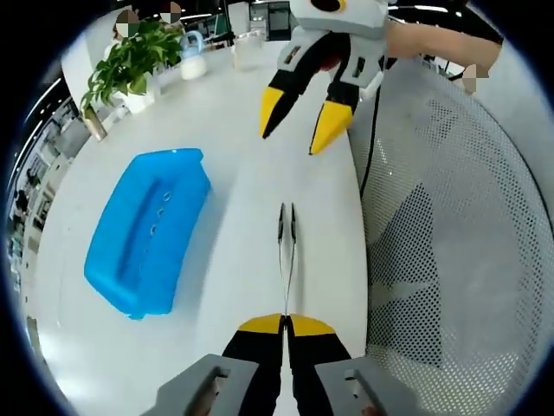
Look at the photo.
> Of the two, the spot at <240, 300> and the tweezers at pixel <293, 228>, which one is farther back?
The tweezers at pixel <293, 228> is more distant.
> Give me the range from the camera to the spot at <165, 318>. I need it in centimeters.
Estimated at 13.9cm.
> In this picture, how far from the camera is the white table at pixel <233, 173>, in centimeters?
The white table at pixel <233, 173> sits about 21.5cm away.
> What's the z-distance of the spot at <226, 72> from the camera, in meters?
Around 0.435m.
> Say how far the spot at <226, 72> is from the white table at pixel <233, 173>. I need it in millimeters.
Around 523mm, point to point.
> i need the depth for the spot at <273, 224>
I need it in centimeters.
It's about 18.3cm away.
